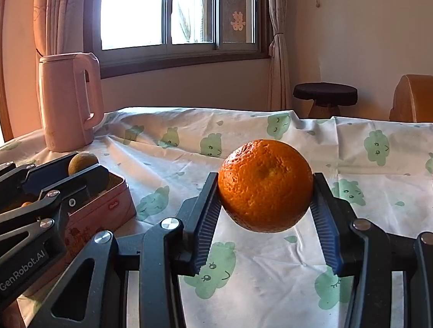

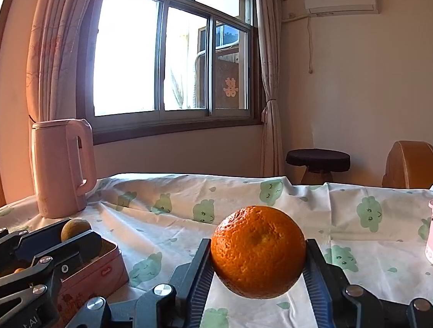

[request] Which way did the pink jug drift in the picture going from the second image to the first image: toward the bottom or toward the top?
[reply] toward the top
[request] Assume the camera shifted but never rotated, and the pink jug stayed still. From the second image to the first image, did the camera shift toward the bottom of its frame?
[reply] yes
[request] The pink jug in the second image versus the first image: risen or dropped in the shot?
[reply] dropped
